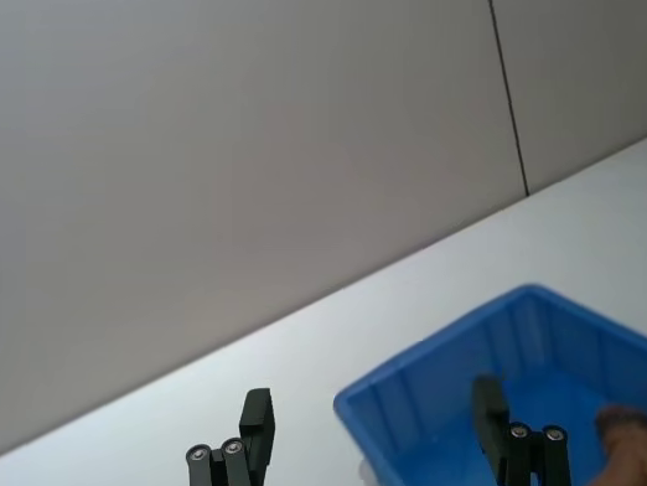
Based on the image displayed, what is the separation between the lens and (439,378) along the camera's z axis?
1.109 feet

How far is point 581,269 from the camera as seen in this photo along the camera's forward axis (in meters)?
0.466

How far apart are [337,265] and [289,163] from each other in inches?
5.43

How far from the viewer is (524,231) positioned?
0.569 meters

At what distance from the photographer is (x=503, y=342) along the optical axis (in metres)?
0.354

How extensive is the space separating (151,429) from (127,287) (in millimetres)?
144

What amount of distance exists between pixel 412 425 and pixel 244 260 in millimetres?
280

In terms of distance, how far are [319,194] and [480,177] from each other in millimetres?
220

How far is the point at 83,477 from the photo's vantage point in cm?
43.3

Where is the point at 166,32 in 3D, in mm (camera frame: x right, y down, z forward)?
(-148, -199, 464)

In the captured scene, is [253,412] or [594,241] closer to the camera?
[253,412]

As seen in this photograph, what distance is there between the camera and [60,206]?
0.473 meters

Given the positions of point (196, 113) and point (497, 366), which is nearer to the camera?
point (497, 366)

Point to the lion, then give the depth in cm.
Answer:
(635, 464), 25.1 cm

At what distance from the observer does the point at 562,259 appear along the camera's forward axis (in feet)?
1.615

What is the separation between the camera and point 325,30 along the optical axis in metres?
0.511

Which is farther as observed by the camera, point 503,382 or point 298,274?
point 298,274

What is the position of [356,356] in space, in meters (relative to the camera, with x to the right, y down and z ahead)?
(0.031, 0.107, 0.464)
